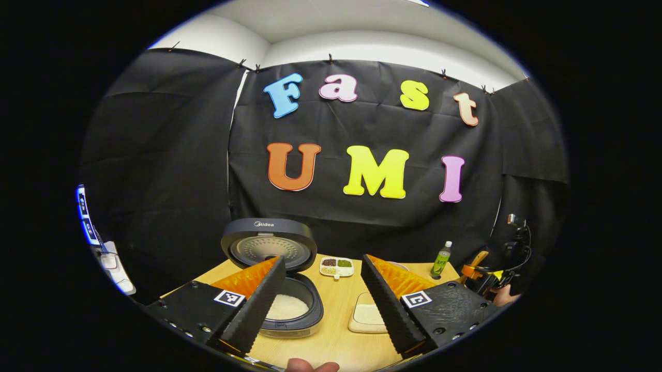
Prompt: distance camera the spot at pixel (421, 291)
Give it in cm. Return JSON.
Response: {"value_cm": 6.7}

Prompt: How far do you reckon the spot at pixel (338, 284) is from the spot at pixel (327, 133)? Give it in cm. Return JSON.
Response: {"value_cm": 80.2}

Prompt: Say the depth of the spot at pixel (226, 128). Give it in cm. Return JSON.
Response: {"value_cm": 82.2}

Prompt: How far from the camera would you say the spot at pixel (338, 284) is? Give it in cm. Return JSON.
Response: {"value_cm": 51.2}

